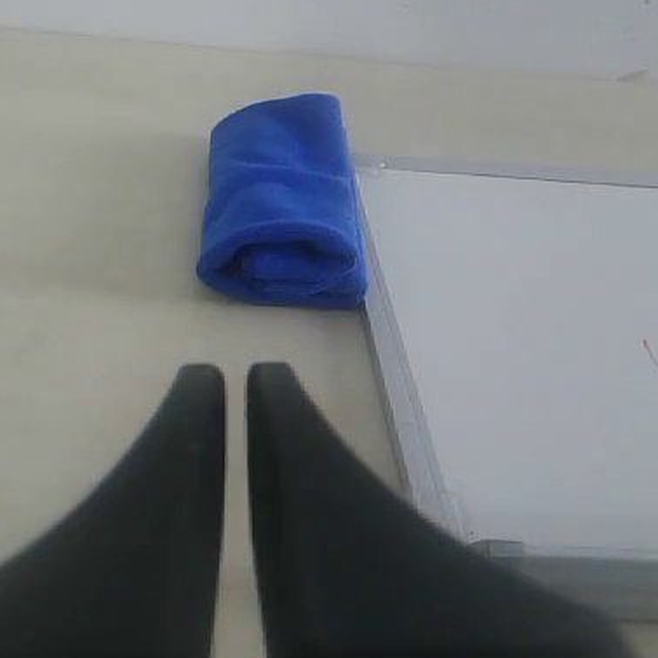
In the actual world, the whiteboard located at (556, 336) is how far from the blue cloth located at (281, 204), in inches? Digits only.

6.0

Does the blue cloth measure less than 1.2 inches from side to side?

No.

Tell me the distance from the viewpoint to the whiteboard. Report lengths in inches. Digits only.

16.9

